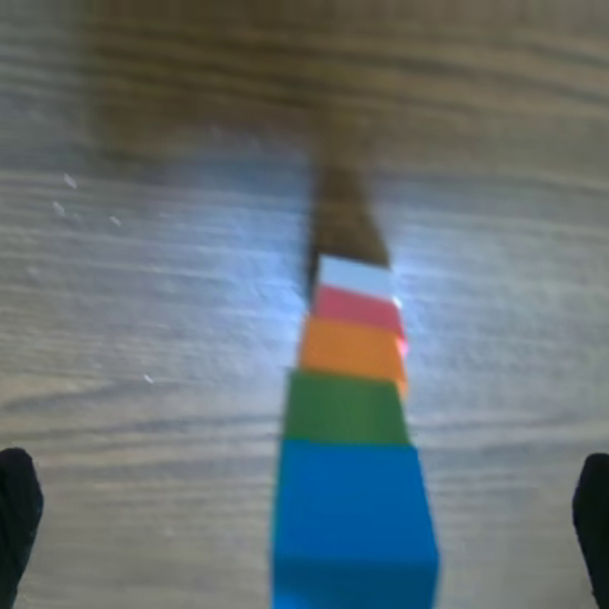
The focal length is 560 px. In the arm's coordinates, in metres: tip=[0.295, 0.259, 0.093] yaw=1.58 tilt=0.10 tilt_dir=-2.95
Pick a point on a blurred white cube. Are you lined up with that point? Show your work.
Blurred white cube: pixel (354, 273)
Where the gripper would land: (310, 453)
Error right in the image ≈ 0.012 m
Error up in the image ≈ 0.006 m
Image right, in the arm's axes = (cos(yaw), sin(yaw)) = (cos(1.58), sin(1.58)) = (-0.009, 1.000)
Image up, in the arm's axes = (-sin(yaw), cos(yaw)) = (-1.000, -0.009)
Move = error right * image right + error up * image up = 0.012 * (-0.009, 1.000) + 0.006 * (-1.000, -0.009) = (-0.006, 0.012) m
New position = tip + move = (0.295, 0.259) + (-0.006, 0.012) = (0.289, 0.271) m
Length of the move = sqrt((-0.006)^2 + 0.012^2) = 0.013 m
Lined up (within 0.02 m)? 0.013 < 0.02, so yes
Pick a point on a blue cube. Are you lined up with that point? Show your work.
Blue cube: pixel (354, 506)
Where the gripper would land: (310, 453)
Error right in the image ≈ 0.008 m
Error up in the image ≈ -0.004 m
Image right, in the arm's axes = (cos(yaw), sin(yaw)) = (cos(1.58), sin(1.58)) = (-0.009, 1.000)
Image up, in the arm's axes = (-sin(yaw), cos(yaw)) = (-1.000, -0.009)
Move = error right * image right + error up * image up = 0.008 * (-0.009, 1.000) + (-0.004) * (-1.000, -0.009) = (0.004, 0.008) m
New position = tip + move = (0.295, 0.259) + (0.004, 0.008) = (0.299, 0.267) m
Length of the move = sqrt(0.004^2 + 0.008^2) = 0.009 m
Lined up (within 0.02 m)? 0.009 < 0.02, so yes
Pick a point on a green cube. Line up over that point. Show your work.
Green cube: pixel (347, 408)
Where the gripper would land: (310, 453)
Error right in the image ≈ 0.008 m
Error up in the image ≈ 0.000 m
Image right, in the arm's axes = (cos(yaw), sin(yaw)) = (cos(1.58), sin(1.58)) = (-0.009, 1.000)
Image up, in the arm's axes = (-sin(yaw), cos(yaw)) = (-1.000, -0.009)
Move = error right * image right + error up * image up = 0.008 * (-0.009, 1.000) + 0.000 * (-1.000, -0.009) = (0.000, 0.008) m
New position = tip + move = (0.295, 0.259) + (0.000, 0.008) = (0.295, 0.267) m
Length of the move = sqrt(0.000^2 + 0.008^2) = 0.008 m
Lined up already (within 0.02 m)? 0.008 < 0.02, so yes
